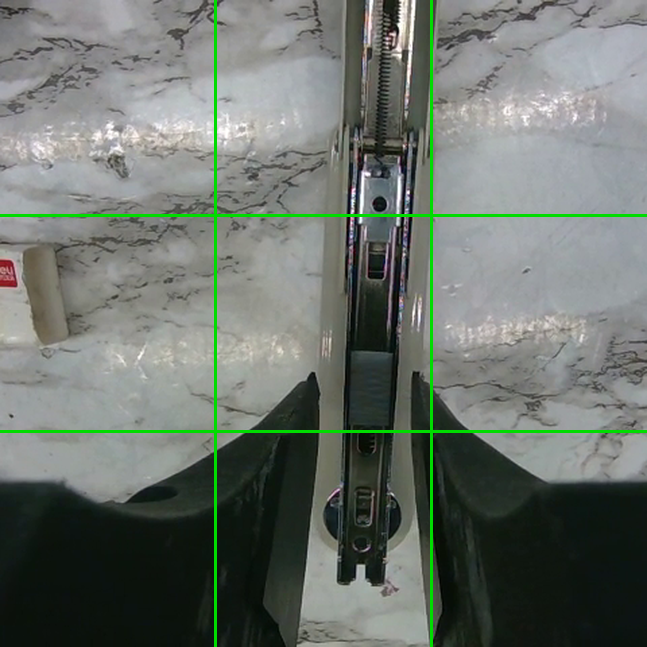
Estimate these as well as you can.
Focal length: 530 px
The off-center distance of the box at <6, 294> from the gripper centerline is 10.9 cm left.
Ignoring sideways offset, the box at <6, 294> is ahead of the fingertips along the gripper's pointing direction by 3.0 cm.
